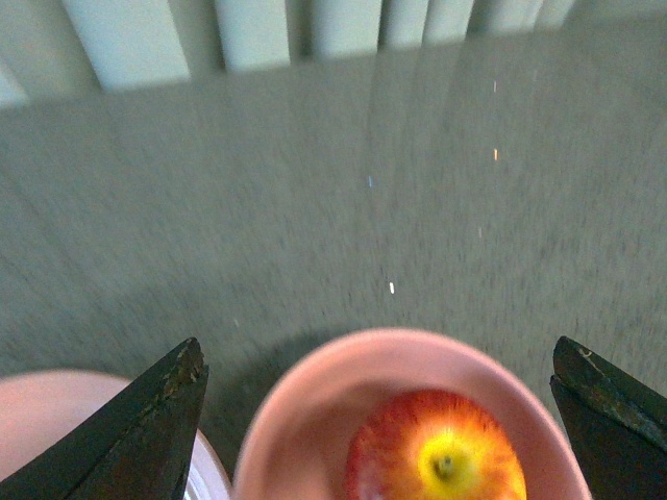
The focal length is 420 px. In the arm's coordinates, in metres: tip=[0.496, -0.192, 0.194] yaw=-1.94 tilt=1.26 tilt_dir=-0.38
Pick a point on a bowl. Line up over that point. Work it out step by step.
Bowl: at (293, 455)
Spot straight below the gripper: (340, 456)
Error right in the picture: about -0.019 m
Error up in the picture: about 0.009 m
Picture right, in the arm's axes = (cos(yaw), sin(yaw)) = (cos(-1.94), sin(-1.94)) = (-0.361, -0.933)
Picture up, in the arm's axes = (-sin(yaw), cos(yaw)) = (0.933, -0.361)
Move = error right * picture right + error up * picture up = -0.019 * (-0.361, -0.933) + 0.009 * (0.933, -0.361) = (0.015, 0.014) m
Goal = tip + move = (0.496, -0.192) + (0.015, 0.014) = (0.511, -0.178) m
Distance to move = sqrt(0.015^2 + 0.014^2) = 0.021 m
Lined up before the move (within 0.02 m)? 0.021 >= 0.02, so no
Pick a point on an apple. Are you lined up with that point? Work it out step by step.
Apple: at (429, 445)
Spot straight below the gripper: (340, 456)
Error right in the picture: about 0.032 m
Error up in the picture: about 0.000 m
Picture right, in the arm's axes = (cos(yaw), sin(yaw)) = (cos(-1.94), sin(-1.94)) = (-0.361, -0.933)
Picture up, in the arm's axes = (-sin(yaw), cos(yaw)) = (0.933, -0.361)
Move = error right * picture right + error up * picture up = 0.032 * (-0.361, -0.933) + 0.000 * (0.933, -0.361) = (-0.012, -0.030) m
Goal = tip + move = (0.496, -0.192) + (-0.012, -0.030) = (0.484, -0.222) m
Distance to move = sqrt((-0.012)^2 + (-0.030)^2) = 0.032 m
Lined up (within 0.02 m)? 0.032 >= 0.02, so no
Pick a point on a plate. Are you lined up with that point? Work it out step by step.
Plate: at (43, 403)
Spot straight below the gripper: (340, 456)
Error right in the picture: about -0.139 m
Error up in the picture: about 0.026 m
Picture right, in the arm's axes = (cos(yaw), sin(yaw)) = (cos(-1.94), sin(-1.94)) = (-0.361, -0.933)
Picture up, in the arm's axes = (-sin(yaw), cos(yaw)) = (0.933, -0.361)
Move = error right * picture right + error up * picture up = -0.139 * (-0.361, -0.933) + 0.026 * (0.933, -0.361) = (0.074, 0.120) m
Goal = tip + move = (0.496, -0.192) + (0.074, 0.120) = (0.570, -0.072) m
Distance to move = sqrt(0.074^2 + 0.120^2) = 0.141 m
Lined up (within 0.02 m)? 0.141 >= 0.02, so no
